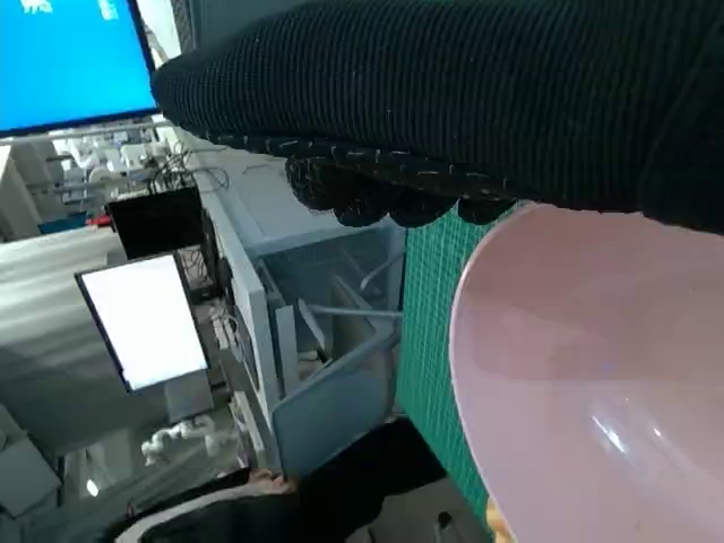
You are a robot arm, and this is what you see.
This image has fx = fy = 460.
Q1. What's the range from the camera to the bowl near column 601, row 373?
A1. about 18.3cm

Q2. From this vantage point, how far off is the point at column 593, row 203?
A2. about 5.5cm

Q3. What is the depth value of the point at column 518, row 337?
A3. about 18.3cm

Q4. i need the depth for the point at column 614, row 496
A4. about 18.3cm

Q5. What is the distance between the camera and the point at column 694, row 511?
A5. about 16.4cm

Q6. Roughly how far is the bowl near column 601, row 373 from the point at column 694, row 511 in the actual scene?
A6. about 5.4cm

Q7. What's the camera depth reading for the point at column 628, row 394?
A7. about 18.2cm

